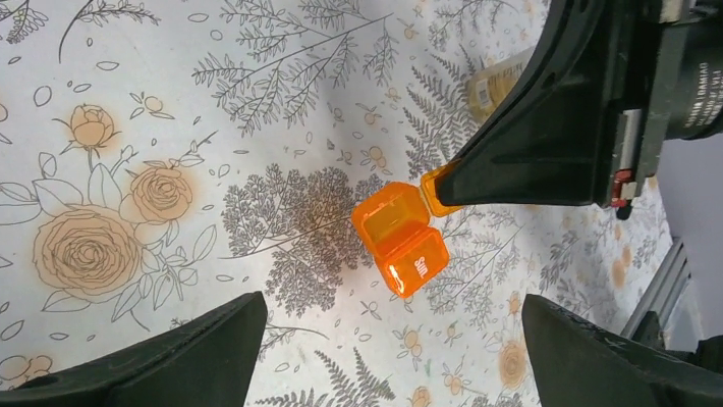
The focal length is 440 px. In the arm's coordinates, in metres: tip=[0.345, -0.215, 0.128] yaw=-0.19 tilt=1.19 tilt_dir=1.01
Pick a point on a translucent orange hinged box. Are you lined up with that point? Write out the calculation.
Translucent orange hinged box: pixel (403, 242)
Where the gripper would land, going straight down: (249, 312)
Offset right in the image ≈ 0.058 m
Offset up in the image ≈ 0.038 m
Image right, in the arm's axes = (cos(yaw), sin(yaw)) = (cos(-0.19), sin(-0.19)) = (0.982, -0.189)
Image up, in the arm's axes = (-sin(yaw), cos(yaw)) = (0.189, 0.982)
Move = offset right × image right + offset up × image up = 0.058 × (0.982, -0.189) + 0.038 × (0.189, 0.982) = (0.064, 0.026) m
New position = tip + move = (0.345, -0.215) + (0.064, 0.026) = (0.409, -0.189) m
Distance to move = √(0.064² + 0.026²) = 0.069 m
Lined up (within 0.02 m)? 0.069 ≥ 0.02, so no
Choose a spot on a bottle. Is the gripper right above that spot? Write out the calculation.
Bottle: pixel (493, 81)
Where the gripper would land, going straight down: (249, 312)
Offset right in the image ≈ 0.177 m
Offset up in the image ≈ 0.191 m
Image right, in the arm's axes = (cos(yaw), sin(yaw)) = (cos(-0.19), sin(-0.19)) = (0.982, -0.189)
Image up, in the arm's axes = (-sin(yaw), cos(yaw)) = (0.189, 0.982)
Move = offset right × image right + offset up × image up = 0.177 × (0.982, -0.189) + 0.191 × (0.189, 0.982) = (0.210, 0.154) m
New position = tip + move = (0.345, -0.215) + (0.210, 0.154) = (0.555, -0.061) m
Distance to move = √(0.210² + 0.154²) = 0.260 m
Lined up (within 0.02 m)? 0.260 ≥ 0.02, so no
